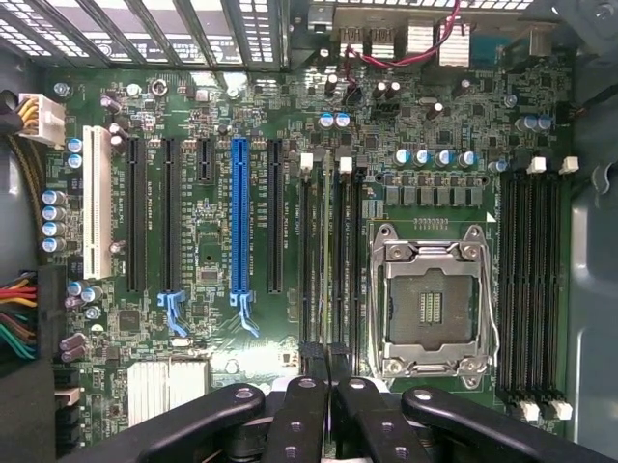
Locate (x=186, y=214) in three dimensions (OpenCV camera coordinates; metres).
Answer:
(-0.073, -0.013, 0.227)

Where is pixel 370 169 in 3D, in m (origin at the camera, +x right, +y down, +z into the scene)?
(0.038, -0.041, 0.232)

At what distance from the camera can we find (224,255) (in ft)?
0.750

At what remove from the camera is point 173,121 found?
225 millimetres

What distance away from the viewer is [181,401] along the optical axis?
221mm

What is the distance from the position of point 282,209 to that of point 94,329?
0.133 meters

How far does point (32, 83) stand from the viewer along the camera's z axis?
217mm

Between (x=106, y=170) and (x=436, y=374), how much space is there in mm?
231

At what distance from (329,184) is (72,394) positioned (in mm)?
195

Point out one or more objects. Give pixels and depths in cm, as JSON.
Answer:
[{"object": "motherboard", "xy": [212, 241], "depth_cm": 22.8}, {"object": "empty CPU socket", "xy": [429, 300], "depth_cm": 23.2}, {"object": "ram", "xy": [325, 267], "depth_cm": 22.7}]

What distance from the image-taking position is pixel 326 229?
0.228 metres

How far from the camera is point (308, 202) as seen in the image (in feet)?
0.749

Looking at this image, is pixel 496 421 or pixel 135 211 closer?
pixel 496 421

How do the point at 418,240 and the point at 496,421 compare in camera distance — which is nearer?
the point at 496,421

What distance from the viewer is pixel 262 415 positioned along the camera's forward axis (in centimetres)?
9.7

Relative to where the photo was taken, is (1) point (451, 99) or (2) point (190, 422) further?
(1) point (451, 99)

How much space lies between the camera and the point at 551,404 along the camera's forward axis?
0.227m

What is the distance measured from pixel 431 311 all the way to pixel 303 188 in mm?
108
